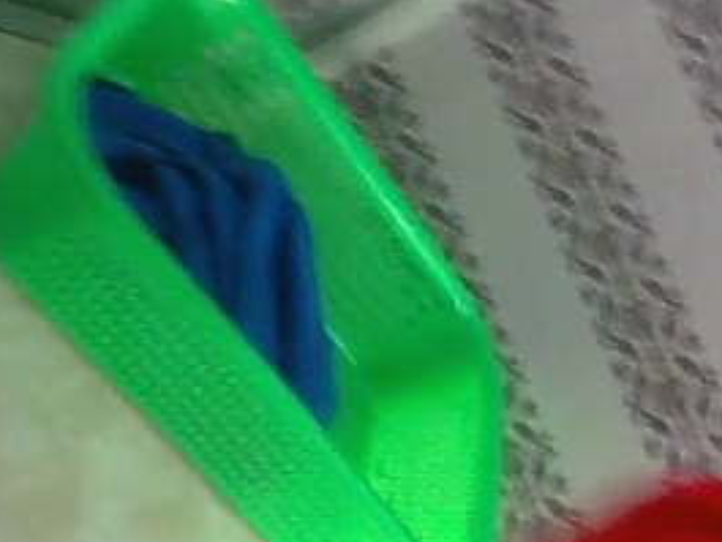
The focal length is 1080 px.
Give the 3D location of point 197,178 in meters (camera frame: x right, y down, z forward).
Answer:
(-0.086, -0.050, 0.600)

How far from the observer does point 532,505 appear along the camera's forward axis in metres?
0.79

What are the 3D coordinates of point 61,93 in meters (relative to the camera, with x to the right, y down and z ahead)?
(-0.126, -0.076, 0.481)

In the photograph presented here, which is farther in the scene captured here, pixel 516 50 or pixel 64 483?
pixel 516 50

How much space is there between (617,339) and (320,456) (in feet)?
1.00

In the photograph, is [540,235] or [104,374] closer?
[104,374]

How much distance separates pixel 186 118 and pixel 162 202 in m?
0.08

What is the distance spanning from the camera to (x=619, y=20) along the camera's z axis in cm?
75.9

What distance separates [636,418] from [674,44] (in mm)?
270

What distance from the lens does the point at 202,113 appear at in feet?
2.32

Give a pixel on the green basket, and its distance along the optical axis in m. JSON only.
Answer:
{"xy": [363, 371], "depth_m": 0.792}

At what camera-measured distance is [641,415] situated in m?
0.75

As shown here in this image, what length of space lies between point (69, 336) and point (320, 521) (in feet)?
0.53

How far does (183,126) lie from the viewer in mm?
636

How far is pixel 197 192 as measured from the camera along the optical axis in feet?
1.95

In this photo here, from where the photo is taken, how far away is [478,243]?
0.81m

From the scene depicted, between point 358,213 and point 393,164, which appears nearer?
point 358,213

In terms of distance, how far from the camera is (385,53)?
84.7cm
